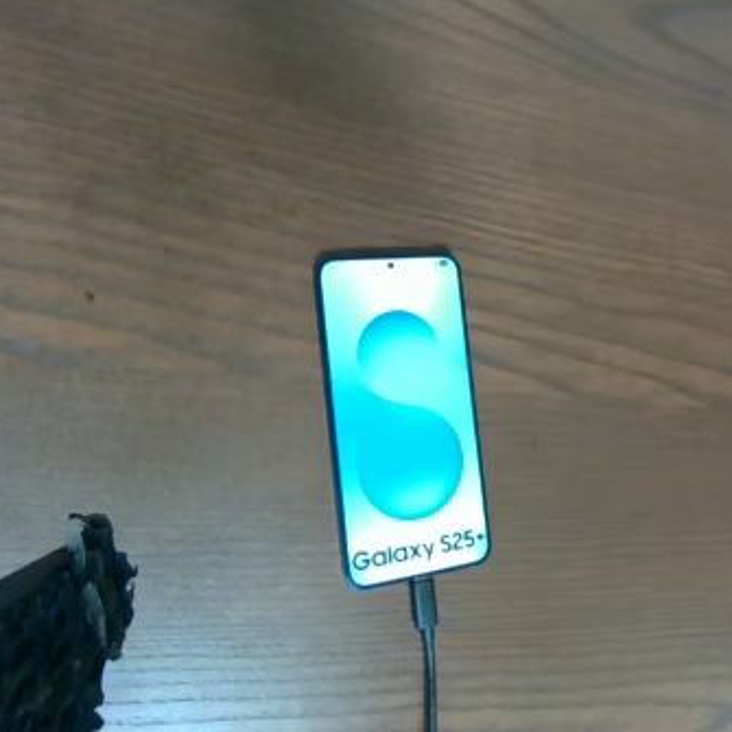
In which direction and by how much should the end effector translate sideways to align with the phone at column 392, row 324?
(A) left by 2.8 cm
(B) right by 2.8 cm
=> A
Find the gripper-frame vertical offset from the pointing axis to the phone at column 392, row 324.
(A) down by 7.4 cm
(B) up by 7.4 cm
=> A
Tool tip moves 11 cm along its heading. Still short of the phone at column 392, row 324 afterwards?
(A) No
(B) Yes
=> B
